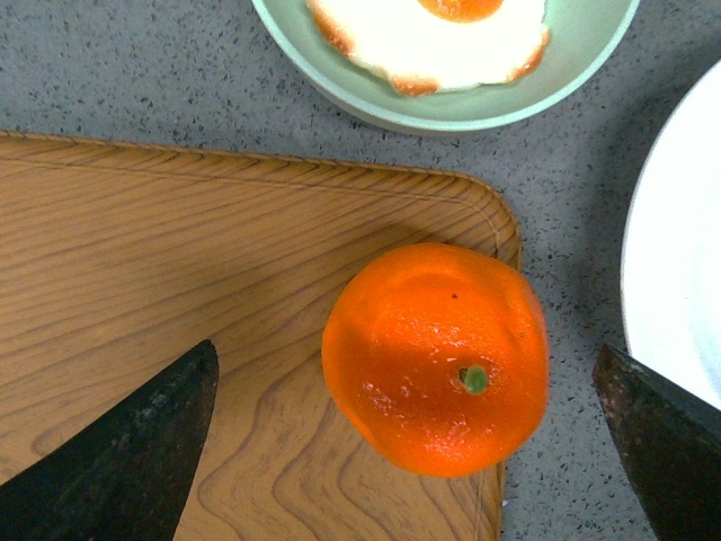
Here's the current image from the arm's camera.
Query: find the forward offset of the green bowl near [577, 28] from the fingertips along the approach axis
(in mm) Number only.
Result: 110
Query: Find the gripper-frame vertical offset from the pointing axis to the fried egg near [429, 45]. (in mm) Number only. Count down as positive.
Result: -58
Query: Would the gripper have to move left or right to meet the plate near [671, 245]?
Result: right
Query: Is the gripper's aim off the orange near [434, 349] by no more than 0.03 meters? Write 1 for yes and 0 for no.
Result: 1
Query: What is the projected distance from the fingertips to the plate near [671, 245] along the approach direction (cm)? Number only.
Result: 7.9
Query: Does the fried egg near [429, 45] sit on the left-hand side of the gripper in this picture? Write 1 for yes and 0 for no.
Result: 0
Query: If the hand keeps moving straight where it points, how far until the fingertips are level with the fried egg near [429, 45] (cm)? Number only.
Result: 11.5
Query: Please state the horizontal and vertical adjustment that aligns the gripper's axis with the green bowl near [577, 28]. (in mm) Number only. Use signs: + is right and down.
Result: 71, -64
